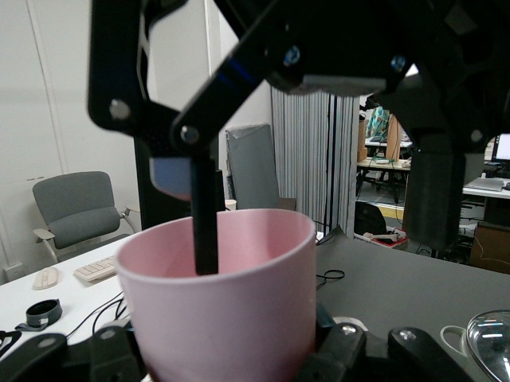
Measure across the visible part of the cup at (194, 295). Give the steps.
True size ≈ 6.3 cm
Opposite edges: (124, 295), (315, 295)
Apparent size = 315 − 124 = 191 px
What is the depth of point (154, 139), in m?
0.102
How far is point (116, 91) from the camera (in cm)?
9.4
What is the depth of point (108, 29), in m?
0.088
